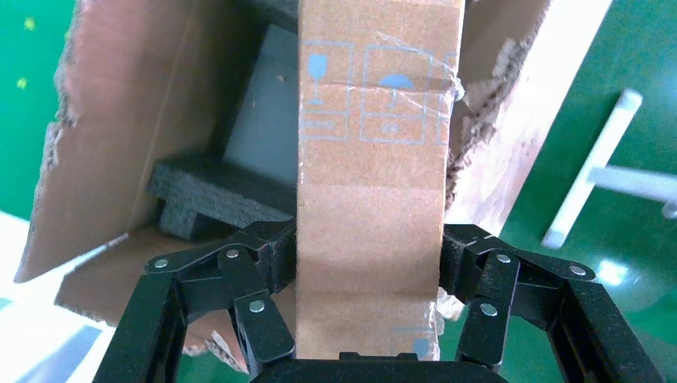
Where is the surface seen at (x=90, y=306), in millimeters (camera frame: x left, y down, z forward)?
(210, 93, 289)

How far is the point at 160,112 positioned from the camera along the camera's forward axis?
1.262ft

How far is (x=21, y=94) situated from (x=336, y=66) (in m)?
0.558

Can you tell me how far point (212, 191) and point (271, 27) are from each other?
231mm

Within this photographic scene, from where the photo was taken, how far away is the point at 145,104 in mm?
353

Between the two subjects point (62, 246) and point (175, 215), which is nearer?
point (62, 246)

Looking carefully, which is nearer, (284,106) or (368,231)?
(368,231)

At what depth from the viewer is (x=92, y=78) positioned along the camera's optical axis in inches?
10.73

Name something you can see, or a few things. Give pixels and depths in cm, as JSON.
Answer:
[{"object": "box", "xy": [371, 199], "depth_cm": 12.0}]

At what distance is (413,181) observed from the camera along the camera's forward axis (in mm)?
119

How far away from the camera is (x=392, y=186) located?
119 mm

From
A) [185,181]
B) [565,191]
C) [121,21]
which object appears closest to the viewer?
[121,21]

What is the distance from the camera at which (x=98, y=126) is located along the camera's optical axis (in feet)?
0.979

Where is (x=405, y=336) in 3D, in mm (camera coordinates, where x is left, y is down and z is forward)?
(-24, 53, 129)

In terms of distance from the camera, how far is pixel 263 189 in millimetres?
487

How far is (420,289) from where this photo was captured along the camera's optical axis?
0.126 meters

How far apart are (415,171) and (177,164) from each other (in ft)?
1.284

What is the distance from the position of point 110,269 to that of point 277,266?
30.9cm
